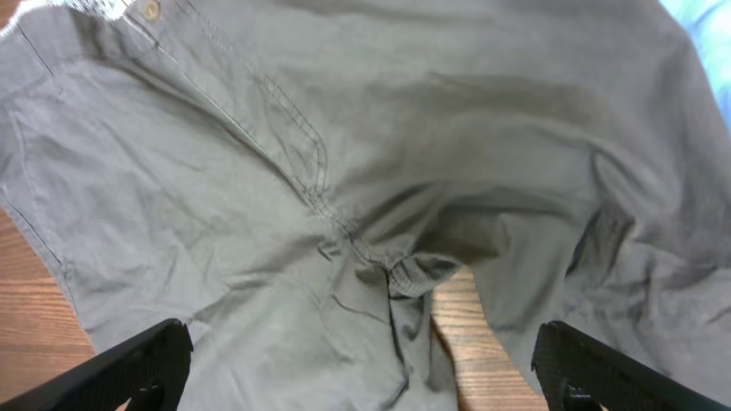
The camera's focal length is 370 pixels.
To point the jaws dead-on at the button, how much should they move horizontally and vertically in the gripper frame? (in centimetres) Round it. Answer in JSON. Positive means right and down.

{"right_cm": -16, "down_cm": -8}

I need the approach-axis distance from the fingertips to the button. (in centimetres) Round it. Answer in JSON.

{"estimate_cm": 24}

